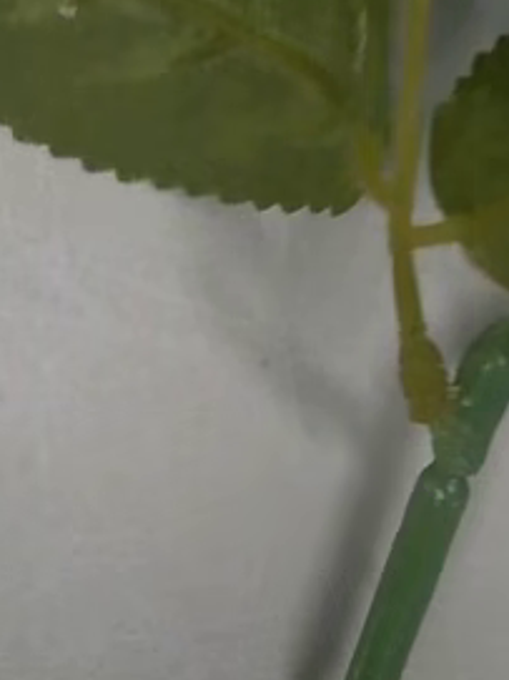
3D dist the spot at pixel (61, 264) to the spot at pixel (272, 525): 3.7 cm.
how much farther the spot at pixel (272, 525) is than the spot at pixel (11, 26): 2.0 cm.
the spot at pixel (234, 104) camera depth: 8.9 cm.
